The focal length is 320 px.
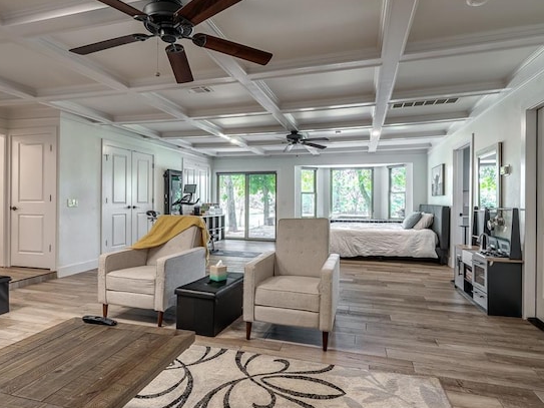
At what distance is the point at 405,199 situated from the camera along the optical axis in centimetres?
888

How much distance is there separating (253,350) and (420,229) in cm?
511

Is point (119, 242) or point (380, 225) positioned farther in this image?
point (380, 225)

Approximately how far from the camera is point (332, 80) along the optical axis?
369 centimetres

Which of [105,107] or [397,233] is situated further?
[397,233]

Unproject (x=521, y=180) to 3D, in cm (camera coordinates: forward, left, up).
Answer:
(339, -256, 24)

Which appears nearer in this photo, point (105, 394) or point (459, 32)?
point (105, 394)

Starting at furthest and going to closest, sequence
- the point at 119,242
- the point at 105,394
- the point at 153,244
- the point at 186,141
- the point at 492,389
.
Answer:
the point at 186,141
the point at 119,242
the point at 153,244
the point at 492,389
the point at 105,394

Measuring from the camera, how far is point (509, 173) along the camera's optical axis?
12.2ft

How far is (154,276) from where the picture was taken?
3.07 metres

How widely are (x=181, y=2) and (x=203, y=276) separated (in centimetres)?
271

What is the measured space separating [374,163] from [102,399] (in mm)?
8183

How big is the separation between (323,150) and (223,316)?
19.8ft

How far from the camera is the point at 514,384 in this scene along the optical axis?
2169mm

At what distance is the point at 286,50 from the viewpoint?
2.91m

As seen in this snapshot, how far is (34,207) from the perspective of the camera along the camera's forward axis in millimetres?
4901

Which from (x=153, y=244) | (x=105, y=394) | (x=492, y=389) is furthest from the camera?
(x=153, y=244)

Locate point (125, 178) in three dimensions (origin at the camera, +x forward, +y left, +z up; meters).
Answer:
(6.12, 2.81, 0.48)

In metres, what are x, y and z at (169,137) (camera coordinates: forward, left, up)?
(6.58, 2.11, 1.36)

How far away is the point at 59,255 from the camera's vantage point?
15.7 ft

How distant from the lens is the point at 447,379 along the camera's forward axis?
87.2 inches

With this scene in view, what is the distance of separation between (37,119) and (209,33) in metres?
3.90

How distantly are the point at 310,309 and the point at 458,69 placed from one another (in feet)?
9.36
